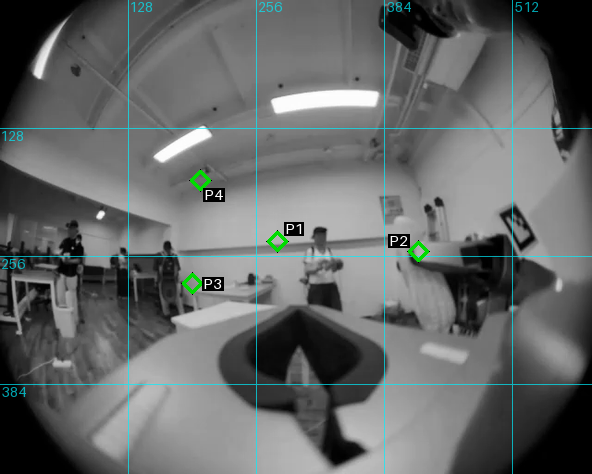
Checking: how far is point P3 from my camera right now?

2.85 m

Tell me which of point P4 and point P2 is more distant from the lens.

Point P4

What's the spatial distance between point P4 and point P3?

2.54 m

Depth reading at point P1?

2.54 m

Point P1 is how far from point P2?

2.46 m

